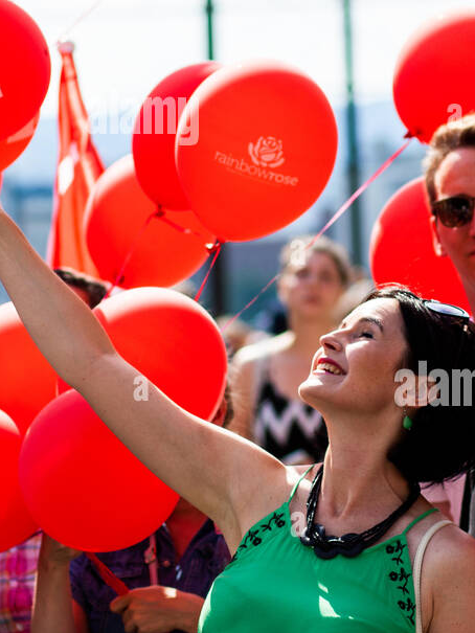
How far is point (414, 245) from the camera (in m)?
4.082
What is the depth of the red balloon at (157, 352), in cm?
306.4
